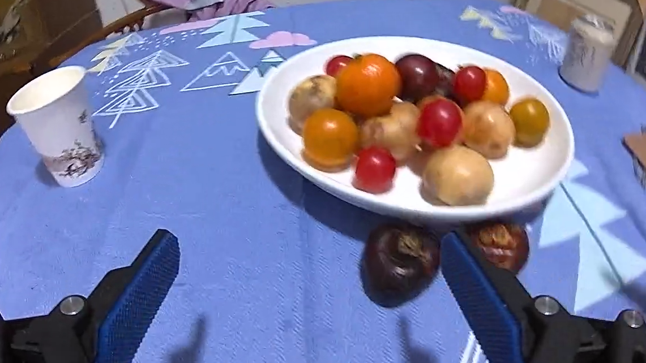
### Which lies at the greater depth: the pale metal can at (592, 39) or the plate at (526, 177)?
pale metal can

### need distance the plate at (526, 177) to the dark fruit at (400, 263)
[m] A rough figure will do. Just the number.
0.13

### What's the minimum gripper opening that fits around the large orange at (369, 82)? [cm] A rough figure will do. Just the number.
4

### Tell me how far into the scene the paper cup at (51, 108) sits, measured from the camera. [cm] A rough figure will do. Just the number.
20

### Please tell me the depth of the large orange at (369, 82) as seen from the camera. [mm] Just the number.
224

